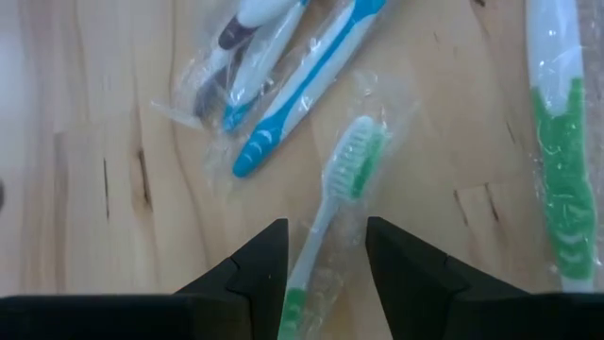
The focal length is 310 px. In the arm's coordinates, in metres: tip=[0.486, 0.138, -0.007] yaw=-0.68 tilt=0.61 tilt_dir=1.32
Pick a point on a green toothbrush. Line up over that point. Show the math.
Green toothbrush: at (353, 163)
Spot straight below the gripper: (333, 226)
Error right in the picture ≈ 0.009 m
Error up in the picture ≈ 0.021 m
Picture right, in the arm's axes = (cos(yaw), sin(yaw)) = (cos(-0.68), sin(-0.68)) = (0.778, -0.629)
Picture up, in the arm's axes = (-sin(yaw), cos(yaw)) = (0.629, 0.778)
Move = error right * picture right + error up * picture up = 0.009 * (0.778, -0.629) + 0.021 * (0.629, 0.778) = (0.020, 0.011) m
New position = tip + move = (0.486, 0.138) + (0.020, 0.011) = (0.506, 0.149) m
Length of the move = sqrt(0.020^2 + 0.011^2) = 0.023 m
Lined up before moving (within 0.02 m)? 0.023 >= 0.02, so no
